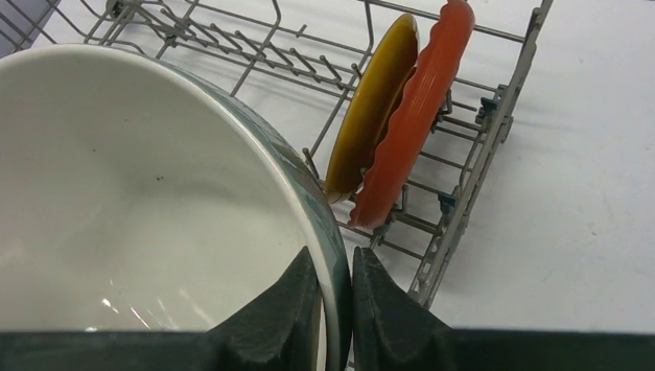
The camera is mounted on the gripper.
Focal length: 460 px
what's the real distance pixel (532,311) to the yellow saucer located at (371,107)
Give it in cm. -> 22
How far away does the red plate located at (418,107) sit from the point where this was shot, in cm? -> 24
Depth reading at the yellow saucer located at (371,107), in cm? -> 28
Estimate how far from the lens pixel (585,233) is. Give it in cm. -> 38
